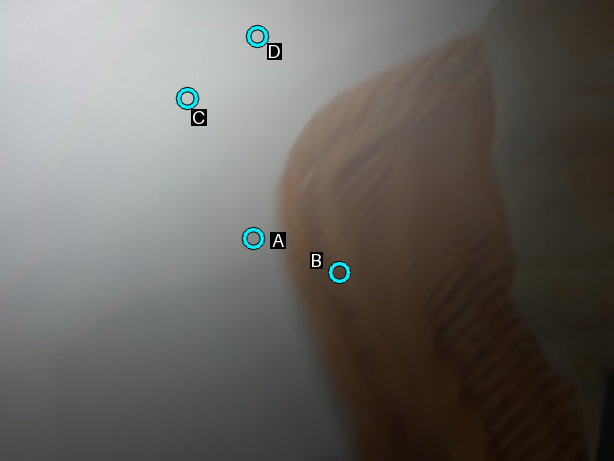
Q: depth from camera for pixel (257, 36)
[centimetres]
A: about 33.3 centimetres
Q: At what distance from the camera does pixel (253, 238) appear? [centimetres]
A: about 30.6 centimetres
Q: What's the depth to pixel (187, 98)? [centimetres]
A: about 32.8 centimetres
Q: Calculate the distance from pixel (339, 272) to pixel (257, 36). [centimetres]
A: about 10.4 centimetres
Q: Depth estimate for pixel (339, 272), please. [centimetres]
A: about 29.4 centimetres
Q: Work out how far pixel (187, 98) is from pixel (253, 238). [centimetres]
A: about 6.3 centimetres
